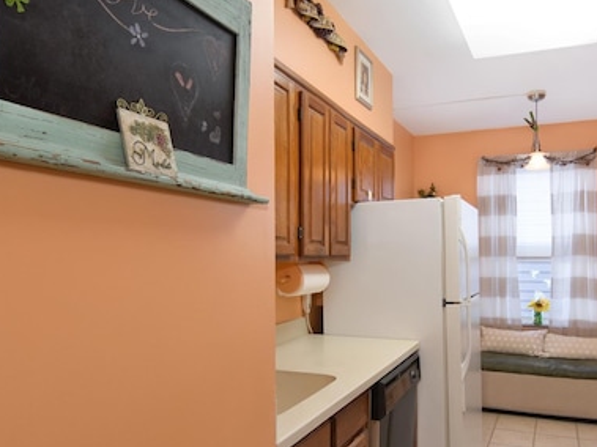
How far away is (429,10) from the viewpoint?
7.87ft

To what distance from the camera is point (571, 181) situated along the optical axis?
3.99 metres

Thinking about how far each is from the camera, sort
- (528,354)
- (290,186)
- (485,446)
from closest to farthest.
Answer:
1. (290,186)
2. (485,446)
3. (528,354)

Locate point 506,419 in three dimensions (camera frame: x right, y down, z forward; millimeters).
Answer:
(1739, 1643, 3597)

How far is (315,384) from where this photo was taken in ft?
6.07

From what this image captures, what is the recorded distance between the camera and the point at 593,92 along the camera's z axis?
3363mm

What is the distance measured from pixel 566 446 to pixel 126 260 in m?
3.45

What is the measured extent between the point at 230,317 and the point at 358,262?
5.27 feet

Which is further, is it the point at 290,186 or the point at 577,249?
the point at 577,249

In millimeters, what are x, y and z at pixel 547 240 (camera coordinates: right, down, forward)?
(2338, 153, 4063)

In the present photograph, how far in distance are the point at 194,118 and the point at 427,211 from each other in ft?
5.59

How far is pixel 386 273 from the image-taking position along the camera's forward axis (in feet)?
8.22

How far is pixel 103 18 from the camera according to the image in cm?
80

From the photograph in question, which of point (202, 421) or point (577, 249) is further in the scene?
point (577, 249)

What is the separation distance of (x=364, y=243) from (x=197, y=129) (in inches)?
68.2

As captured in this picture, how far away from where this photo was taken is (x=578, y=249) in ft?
12.7

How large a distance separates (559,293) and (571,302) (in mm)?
126

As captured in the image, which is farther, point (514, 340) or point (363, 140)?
point (514, 340)

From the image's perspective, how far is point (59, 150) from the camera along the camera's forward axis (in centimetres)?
71

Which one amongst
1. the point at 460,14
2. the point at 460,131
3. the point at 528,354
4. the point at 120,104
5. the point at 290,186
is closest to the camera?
the point at 120,104

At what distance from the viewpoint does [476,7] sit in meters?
2.27

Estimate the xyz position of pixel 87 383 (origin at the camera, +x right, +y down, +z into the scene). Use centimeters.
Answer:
(-32, 25, 77)

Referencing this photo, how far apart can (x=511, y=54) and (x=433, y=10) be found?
745 millimetres
